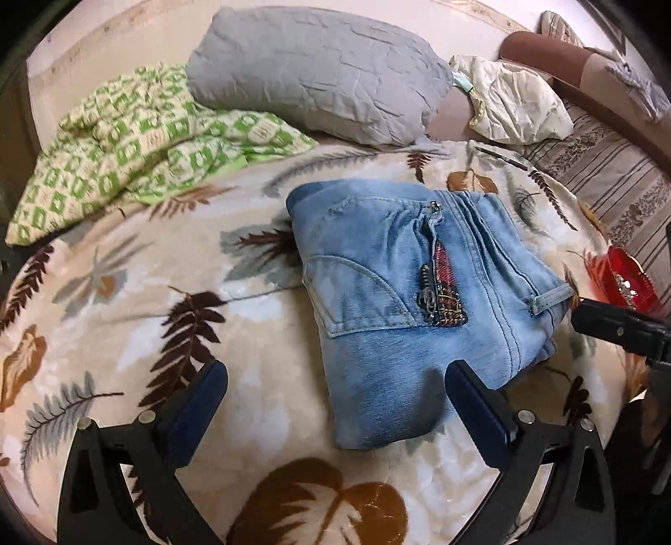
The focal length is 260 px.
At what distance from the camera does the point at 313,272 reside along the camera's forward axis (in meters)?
0.173

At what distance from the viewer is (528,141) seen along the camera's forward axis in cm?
50.1

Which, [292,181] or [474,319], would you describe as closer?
[474,319]

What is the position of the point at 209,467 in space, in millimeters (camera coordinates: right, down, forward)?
(-82, 118, 125)

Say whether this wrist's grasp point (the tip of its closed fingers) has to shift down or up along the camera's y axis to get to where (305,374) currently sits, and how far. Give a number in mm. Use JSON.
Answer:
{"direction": "down", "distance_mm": 26}

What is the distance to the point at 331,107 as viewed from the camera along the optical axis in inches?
14.86

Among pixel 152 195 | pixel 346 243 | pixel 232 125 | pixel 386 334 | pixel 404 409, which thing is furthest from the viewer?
pixel 232 125

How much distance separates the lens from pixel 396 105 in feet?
1.232

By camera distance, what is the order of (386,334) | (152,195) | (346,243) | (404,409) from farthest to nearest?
1. (152,195)
2. (346,243)
3. (386,334)
4. (404,409)

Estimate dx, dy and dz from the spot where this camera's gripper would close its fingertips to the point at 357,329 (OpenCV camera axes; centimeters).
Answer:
(1.3, -1.2, 0.7)

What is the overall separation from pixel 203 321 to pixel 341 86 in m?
0.436

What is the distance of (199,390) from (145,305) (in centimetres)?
18.1

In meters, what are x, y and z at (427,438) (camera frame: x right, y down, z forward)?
(0.064, 0.102, 0.146)

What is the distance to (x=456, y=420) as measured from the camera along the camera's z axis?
0.500 feet

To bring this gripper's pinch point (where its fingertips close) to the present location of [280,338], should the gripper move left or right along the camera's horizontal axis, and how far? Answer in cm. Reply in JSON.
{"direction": "left", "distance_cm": 4.1}

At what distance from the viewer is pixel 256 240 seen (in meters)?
0.267

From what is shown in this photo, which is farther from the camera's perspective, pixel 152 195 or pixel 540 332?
pixel 152 195

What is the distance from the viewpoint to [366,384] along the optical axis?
4.88 inches

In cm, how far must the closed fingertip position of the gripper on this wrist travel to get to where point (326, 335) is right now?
2.0

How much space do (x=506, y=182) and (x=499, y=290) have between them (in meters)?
0.413

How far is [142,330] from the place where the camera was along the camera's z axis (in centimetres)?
18.5

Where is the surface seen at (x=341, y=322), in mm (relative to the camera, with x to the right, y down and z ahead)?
(4, 19, 143)

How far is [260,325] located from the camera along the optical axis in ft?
0.656

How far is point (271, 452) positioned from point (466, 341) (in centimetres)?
13.8

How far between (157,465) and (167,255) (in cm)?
26.2

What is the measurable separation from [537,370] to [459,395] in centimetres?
15.5
